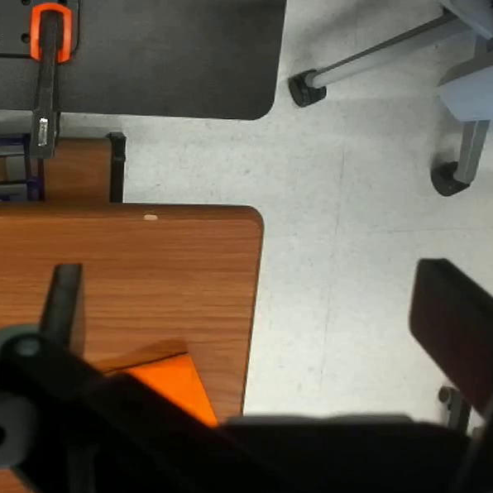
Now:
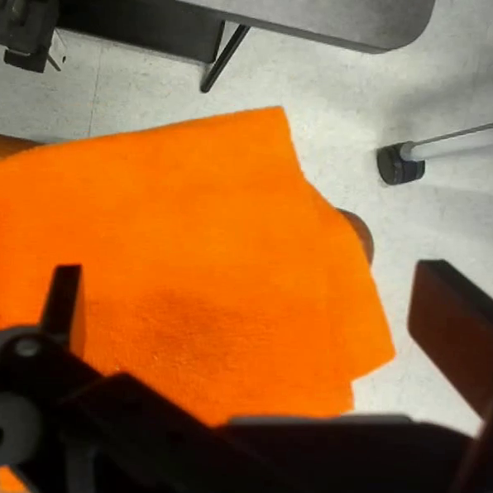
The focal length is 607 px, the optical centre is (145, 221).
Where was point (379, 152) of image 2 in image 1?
[289, 81]
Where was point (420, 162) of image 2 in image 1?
[322, 88]
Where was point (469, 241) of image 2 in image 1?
[369, 139]
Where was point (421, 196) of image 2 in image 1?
[328, 110]
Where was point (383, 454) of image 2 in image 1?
on the gripper
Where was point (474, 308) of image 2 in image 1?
on the gripper
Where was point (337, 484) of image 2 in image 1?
on the gripper
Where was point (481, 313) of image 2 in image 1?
on the gripper
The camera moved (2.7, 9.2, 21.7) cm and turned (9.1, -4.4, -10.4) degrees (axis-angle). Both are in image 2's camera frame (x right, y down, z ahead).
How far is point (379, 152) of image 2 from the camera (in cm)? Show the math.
Match in image 1: (289, 81)
Lens distortion: small
With the camera's turn undone = (289, 81) rotated by (-9.1, 4.4, 10.4) degrees = (350, 210)
Disparity in y = 210 - 152 = 58 px
Pixels from centre = 210 - 221 = -11 px
Depth = (focal length · move down - pixels from centre · move ahead) / disparity = (607 · 9.2 - (-11) · 21.7) / 58 = (5584.4 - (-238.7)) / 58 = 5823.1 / 58 = 100.4 cm
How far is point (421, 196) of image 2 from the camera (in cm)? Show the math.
Match in image 1: (328, 110)
Lens distortion: small
With the camera's turn undone = (328, 110) rotated by (-9.1, 4.4, 10.4) degrees = (386, 245)
Disparity in y = 245 - 196 = 49 px
Pixels from centre = 245 - 221 = 24 px
Depth = (focal length · move down - pixels from centre · move ahead) / disparity = (607 · 9.2 - 24 · 21.7) / 49 = (5584.4 - 520.8) / 49 = 5063.6 / 49 = 103.3 cm
